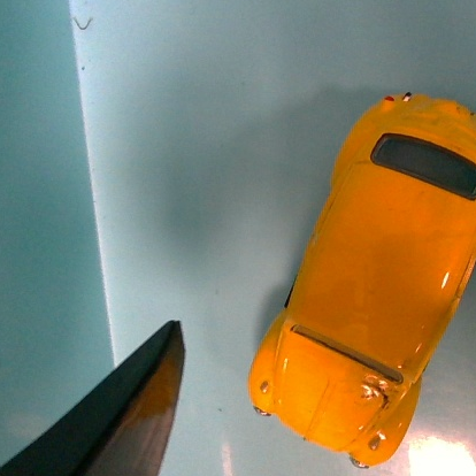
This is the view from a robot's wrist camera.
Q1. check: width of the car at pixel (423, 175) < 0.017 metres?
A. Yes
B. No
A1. B.

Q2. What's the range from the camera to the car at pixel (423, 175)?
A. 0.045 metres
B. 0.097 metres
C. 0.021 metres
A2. B.

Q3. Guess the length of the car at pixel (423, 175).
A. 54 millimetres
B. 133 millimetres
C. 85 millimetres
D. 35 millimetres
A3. C.

